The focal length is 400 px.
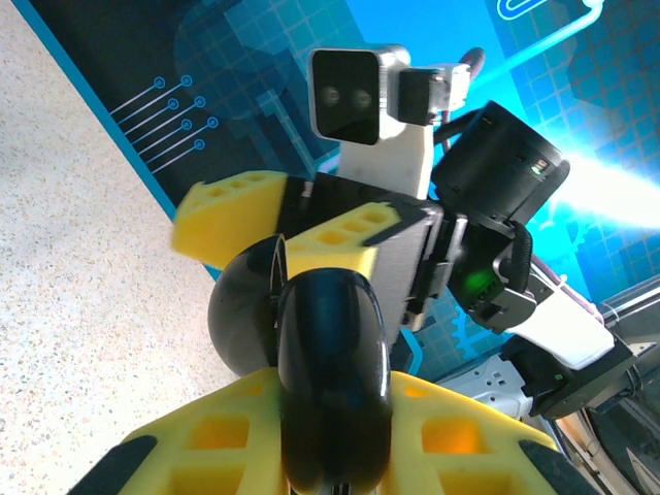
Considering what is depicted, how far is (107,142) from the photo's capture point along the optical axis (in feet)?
1.880

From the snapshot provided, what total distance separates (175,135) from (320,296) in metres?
0.670

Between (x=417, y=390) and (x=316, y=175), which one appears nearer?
(x=417, y=390)

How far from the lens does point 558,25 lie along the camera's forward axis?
0.630 meters

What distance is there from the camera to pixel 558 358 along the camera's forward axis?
1.379 ft

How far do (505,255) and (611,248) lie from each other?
25.97 inches

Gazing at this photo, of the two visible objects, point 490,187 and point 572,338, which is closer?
point 490,187

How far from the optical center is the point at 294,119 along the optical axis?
0.663 m

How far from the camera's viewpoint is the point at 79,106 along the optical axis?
1.806 feet

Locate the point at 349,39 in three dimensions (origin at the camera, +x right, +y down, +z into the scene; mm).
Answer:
(30, -325, 627)

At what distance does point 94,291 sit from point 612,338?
21.11 inches

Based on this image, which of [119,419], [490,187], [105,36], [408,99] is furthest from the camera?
[105,36]

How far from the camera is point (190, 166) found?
2.224 feet

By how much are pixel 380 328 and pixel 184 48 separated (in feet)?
2.225

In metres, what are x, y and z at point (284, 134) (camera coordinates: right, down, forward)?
(-0.076, -0.187, 0.670)

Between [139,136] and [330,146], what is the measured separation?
0.316 meters

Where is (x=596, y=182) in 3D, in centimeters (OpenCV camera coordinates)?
(48.4, -11.8, 72.2)

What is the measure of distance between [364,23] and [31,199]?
0.514m

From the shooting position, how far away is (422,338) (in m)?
0.830

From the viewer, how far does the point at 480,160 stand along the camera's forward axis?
0.230 m

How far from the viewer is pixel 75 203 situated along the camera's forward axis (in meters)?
0.441

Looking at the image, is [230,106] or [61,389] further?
[230,106]

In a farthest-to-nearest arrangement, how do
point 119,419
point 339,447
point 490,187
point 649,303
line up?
point 649,303 → point 119,419 → point 490,187 → point 339,447
